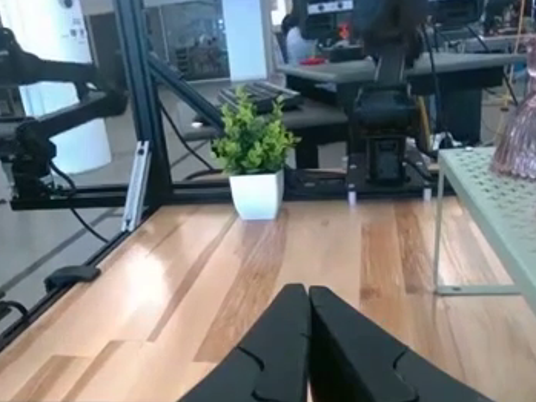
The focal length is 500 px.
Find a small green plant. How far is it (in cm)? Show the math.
Pixel: (254, 143)
Edge pixels: (225, 127), (287, 150)
Size in pixels = sqrt((287 - 225)^2 + (150 - 127)^2) = 66 px
Real size: about 8.8 cm
Depth = focal length * real size / size in pixels = 500 * 8.8 / 66 = 66.7 cm
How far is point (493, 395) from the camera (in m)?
0.340
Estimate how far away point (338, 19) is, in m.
0.556
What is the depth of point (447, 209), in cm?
66.5
